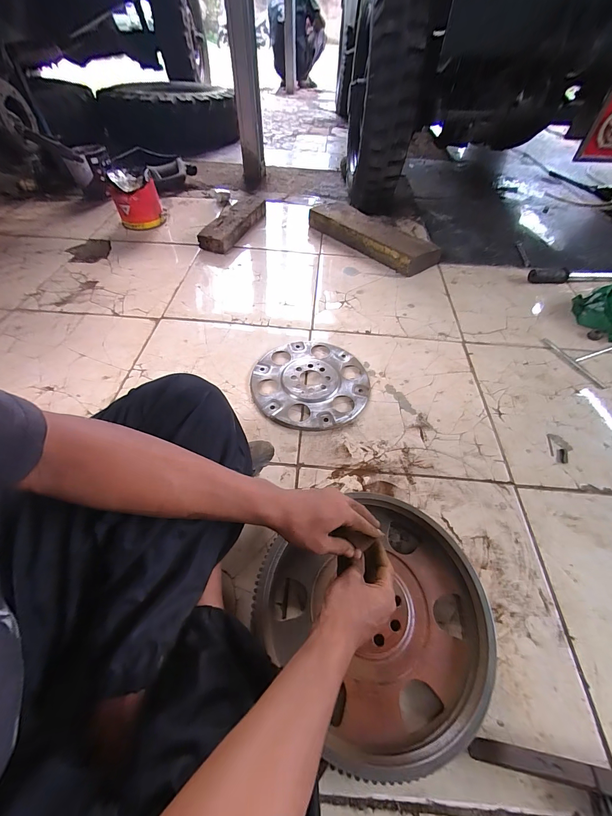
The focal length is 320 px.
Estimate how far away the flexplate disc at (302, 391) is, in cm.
74.1
